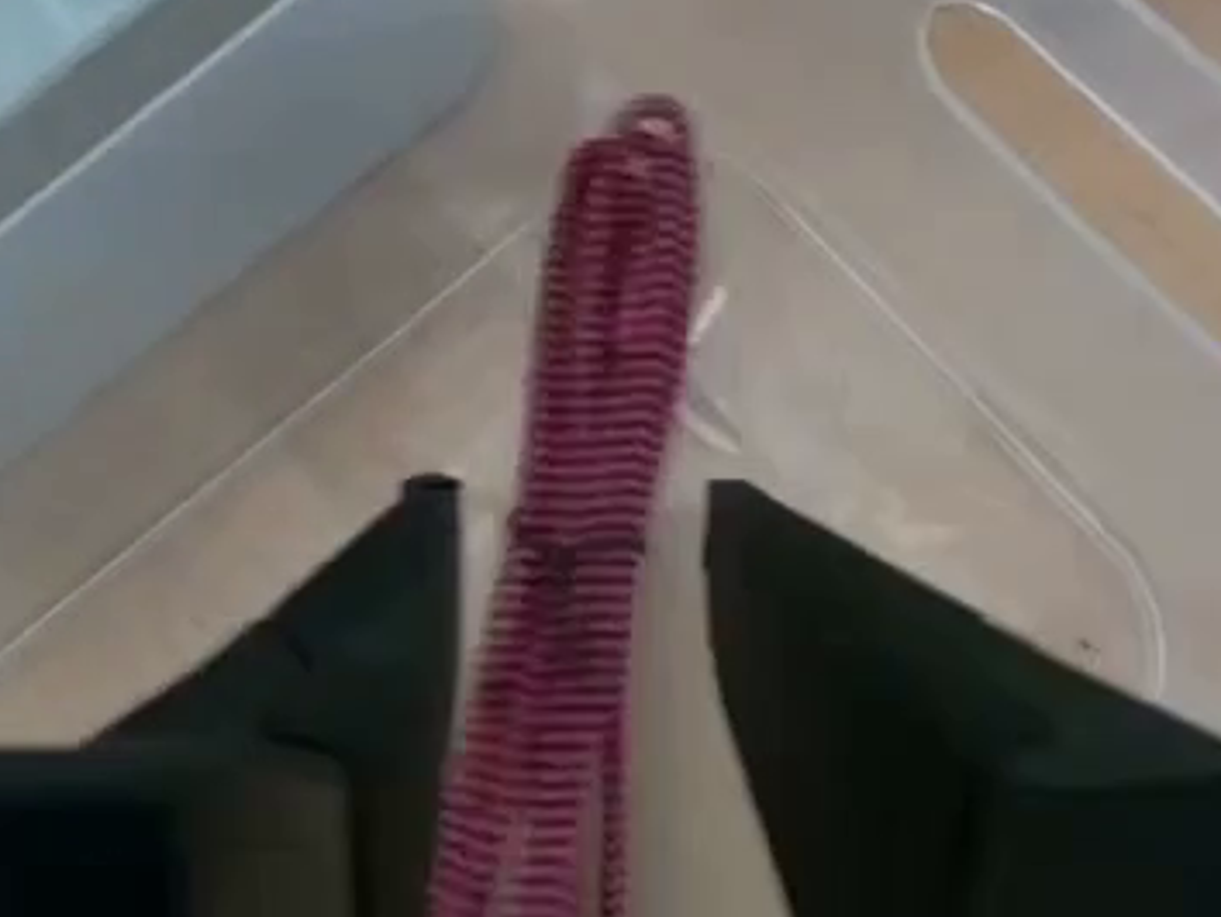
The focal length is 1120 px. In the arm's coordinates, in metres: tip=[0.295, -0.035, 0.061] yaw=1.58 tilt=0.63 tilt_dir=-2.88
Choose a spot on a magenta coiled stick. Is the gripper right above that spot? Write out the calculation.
Magenta coiled stick: pixel (577, 501)
Going straight down, the gripper lands at: (605, 548)
Error right in the picture ≈ -0.004 m
Error up in the picture ≈ 0.007 m
Picture right, in the arm's axes = (cos(yaw), sin(yaw)) = (cos(1.58), sin(1.58)) = (-0.009, 1.000)
Picture up, in the arm's axes = (-sin(yaw), cos(yaw)) = (-1.000, -0.009)
Move = error right * picture right + error up * picture up = -0.004 * (-0.009, 1.000) + 0.007 * (-1.000, -0.009) = (-0.007, -0.004) m
New position = tip + move = (0.295, -0.035) + (-0.007, -0.004) = (0.288, -0.039) m
Distance to move = sqrt((-0.007)^2 + (-0.004)^2) = 0.008 m
Lined up (within 0.02 m)? 0.008 < 0.02, so yes
